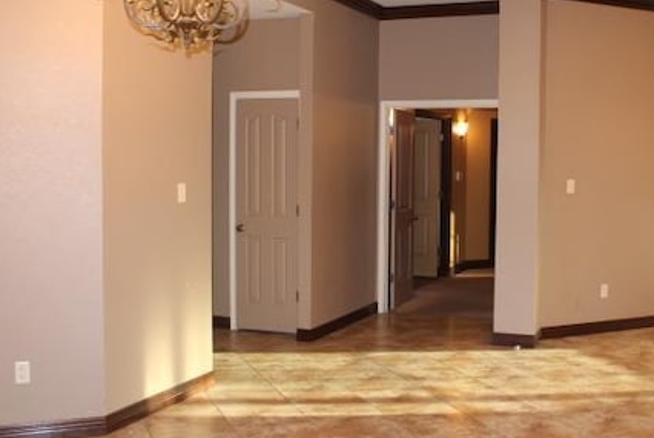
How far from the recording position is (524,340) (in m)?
6.21

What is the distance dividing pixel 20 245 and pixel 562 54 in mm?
4231

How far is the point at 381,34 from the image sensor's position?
7437 millimetres

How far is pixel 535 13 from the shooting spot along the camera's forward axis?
6047 millimetres

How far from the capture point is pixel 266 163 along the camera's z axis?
6789 millimetres

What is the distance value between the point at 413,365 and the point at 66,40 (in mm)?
3080

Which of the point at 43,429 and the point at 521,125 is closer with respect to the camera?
the point at 43,429

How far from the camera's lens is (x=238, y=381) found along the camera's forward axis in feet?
17.5

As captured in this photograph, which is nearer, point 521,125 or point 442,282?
point 521,125

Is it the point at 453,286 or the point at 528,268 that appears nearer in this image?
the point at 528,268

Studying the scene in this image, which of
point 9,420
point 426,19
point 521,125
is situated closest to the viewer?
point 9,420

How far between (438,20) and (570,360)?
3.15 meters

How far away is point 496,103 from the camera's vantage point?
6.87 meters

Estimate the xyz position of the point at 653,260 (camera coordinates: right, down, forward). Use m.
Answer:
(2.76, 0.35, 6.95)

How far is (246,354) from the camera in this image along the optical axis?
608 centimetres

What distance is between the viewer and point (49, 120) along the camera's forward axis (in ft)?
13.5

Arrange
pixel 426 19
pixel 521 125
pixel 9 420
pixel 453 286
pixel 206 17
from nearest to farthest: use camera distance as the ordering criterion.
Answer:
pixel 206 17, pixel 9 420, pixel 521 125, pixel 426 19, pixel 453 286

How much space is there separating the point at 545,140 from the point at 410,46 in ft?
5.41

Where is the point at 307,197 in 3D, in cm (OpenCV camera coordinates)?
(-14, -16, 643)

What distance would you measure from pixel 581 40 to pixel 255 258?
3.13m

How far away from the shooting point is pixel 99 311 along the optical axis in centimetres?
425

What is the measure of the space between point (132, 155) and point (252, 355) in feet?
6.97

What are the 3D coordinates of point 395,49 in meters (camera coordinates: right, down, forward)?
(0.61, -1.50, 7.40)
